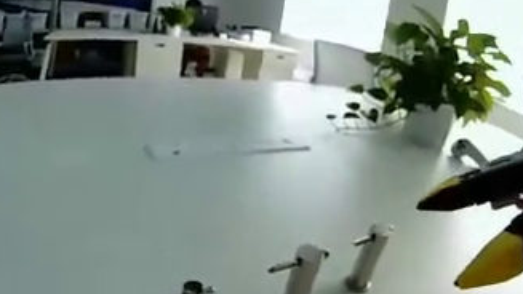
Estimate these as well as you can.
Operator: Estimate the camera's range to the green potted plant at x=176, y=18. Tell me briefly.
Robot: It's 300 cm away.
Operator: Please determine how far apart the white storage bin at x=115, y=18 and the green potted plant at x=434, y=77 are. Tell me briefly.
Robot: About 474 cm apart.
